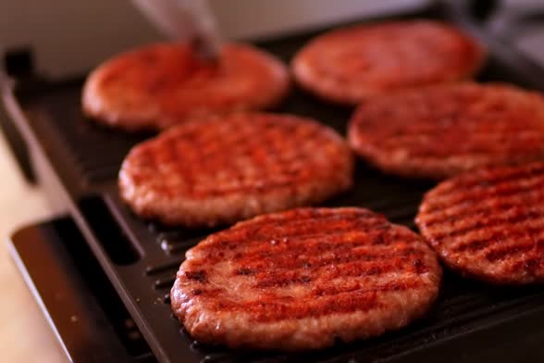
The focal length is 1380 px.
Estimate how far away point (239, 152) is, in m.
0.629
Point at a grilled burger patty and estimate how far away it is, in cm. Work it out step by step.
Location: (304, 280)
Endpoints: (171, 294), (438, 267)
Size in pixels = sqrt((438 - 171)^2 + (294 - 267)^2) = 268 px
Physical size ≈ 10.2 cm
Depth = focal length * physical size / size in pixels = 1380 * 10.2 / 268 = 52.5 cm
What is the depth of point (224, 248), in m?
0.547
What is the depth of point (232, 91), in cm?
69.3
